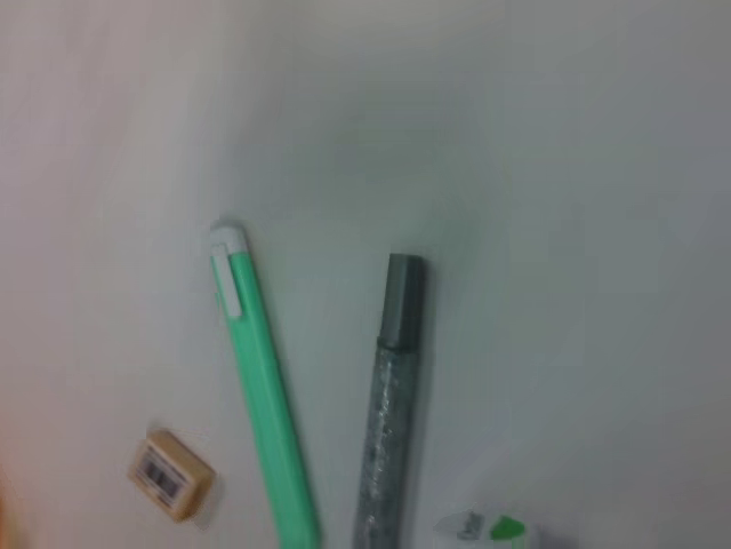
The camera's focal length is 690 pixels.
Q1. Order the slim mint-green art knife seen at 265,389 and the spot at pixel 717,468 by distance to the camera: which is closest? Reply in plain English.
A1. The spot at pixel 717,468.

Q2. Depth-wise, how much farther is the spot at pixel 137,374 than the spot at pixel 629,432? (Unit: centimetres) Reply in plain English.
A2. Roughly 8.8 centimetres.

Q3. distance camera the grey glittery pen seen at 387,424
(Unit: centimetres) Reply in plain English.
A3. Roughly 24.0 centimetres.

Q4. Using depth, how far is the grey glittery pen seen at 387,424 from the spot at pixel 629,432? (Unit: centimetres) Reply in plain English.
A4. Approximately 7.7 centimetres.

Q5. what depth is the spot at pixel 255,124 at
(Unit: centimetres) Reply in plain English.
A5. 27.9 centimetres or so.

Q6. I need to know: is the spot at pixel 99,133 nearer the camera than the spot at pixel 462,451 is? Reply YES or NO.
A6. NO.

